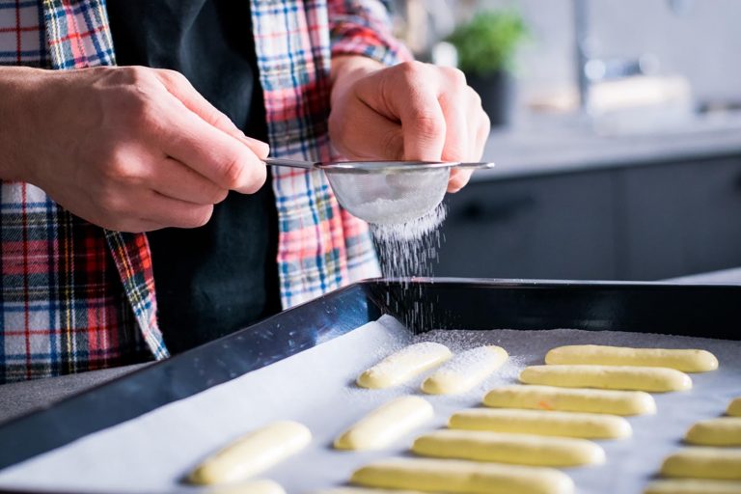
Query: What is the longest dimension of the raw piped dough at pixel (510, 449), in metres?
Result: About 0.090 metres.
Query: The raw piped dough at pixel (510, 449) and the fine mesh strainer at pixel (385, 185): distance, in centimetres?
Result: About 17.9 centimetres.
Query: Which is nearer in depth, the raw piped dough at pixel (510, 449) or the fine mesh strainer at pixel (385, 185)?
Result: The raw piped dough.
